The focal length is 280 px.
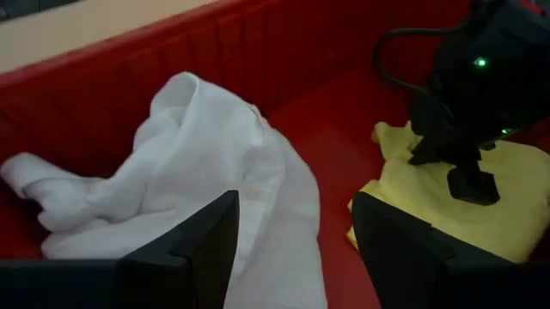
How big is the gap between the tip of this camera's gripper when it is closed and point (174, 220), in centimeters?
16.2

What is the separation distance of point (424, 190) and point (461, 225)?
49 millimetres

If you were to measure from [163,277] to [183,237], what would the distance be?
0.84 inches

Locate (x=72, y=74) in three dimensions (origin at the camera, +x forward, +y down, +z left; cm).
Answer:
(20.5, -6.2, 15.3)

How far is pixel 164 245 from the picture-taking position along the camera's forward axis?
63 mm

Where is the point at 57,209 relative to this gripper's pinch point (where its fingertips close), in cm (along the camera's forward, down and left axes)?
(9.0, 1.9, 17.0)

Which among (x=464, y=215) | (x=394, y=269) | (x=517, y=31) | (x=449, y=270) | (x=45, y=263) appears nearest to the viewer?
(x=45, y=263)

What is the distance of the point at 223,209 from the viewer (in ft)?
0.28

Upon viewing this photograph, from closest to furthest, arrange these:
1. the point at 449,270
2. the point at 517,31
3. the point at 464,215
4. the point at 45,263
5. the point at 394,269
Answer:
the point at 45,263 < the point at 449,270 < the point at 394,269 < the point at 517,31 < the point at 464,215

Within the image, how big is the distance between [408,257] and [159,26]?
0.792 feet

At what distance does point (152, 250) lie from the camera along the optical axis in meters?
0.06

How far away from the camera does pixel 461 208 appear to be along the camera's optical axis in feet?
0.98

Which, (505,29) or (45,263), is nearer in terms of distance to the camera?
(45,263)

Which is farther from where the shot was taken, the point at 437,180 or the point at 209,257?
the point at 437,180

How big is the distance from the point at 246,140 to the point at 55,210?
153 millimetres

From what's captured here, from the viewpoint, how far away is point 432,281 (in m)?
0.06

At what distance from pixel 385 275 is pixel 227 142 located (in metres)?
0.19

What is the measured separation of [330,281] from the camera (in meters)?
0.30

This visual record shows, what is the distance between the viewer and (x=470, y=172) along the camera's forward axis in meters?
0.30

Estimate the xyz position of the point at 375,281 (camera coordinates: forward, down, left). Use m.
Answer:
(0.088, 0.040, -0.031)

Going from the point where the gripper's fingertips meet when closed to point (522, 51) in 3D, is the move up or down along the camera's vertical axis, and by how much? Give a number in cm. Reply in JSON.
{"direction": "up", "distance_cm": 9.1}

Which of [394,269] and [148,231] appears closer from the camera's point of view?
[394,269]

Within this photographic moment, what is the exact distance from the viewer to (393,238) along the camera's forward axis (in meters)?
0.08

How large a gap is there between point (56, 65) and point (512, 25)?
1.043 ft

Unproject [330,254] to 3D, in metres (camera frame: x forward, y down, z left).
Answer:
(0.315, 0.110, -0.060)

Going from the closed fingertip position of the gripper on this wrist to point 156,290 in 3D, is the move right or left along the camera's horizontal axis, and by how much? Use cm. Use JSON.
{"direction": "left", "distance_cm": 2.9}

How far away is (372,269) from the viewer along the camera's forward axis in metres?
0.09
